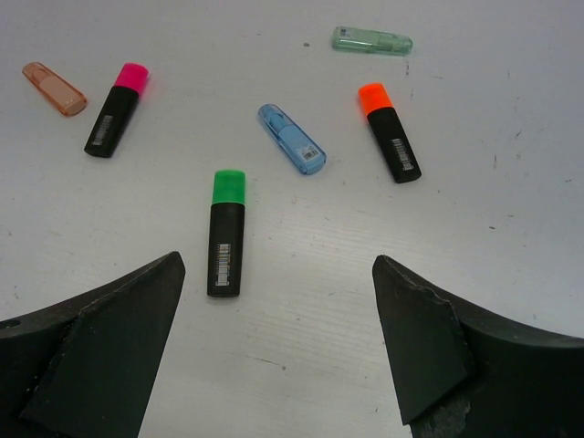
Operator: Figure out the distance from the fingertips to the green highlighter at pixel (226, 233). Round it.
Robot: 5 in
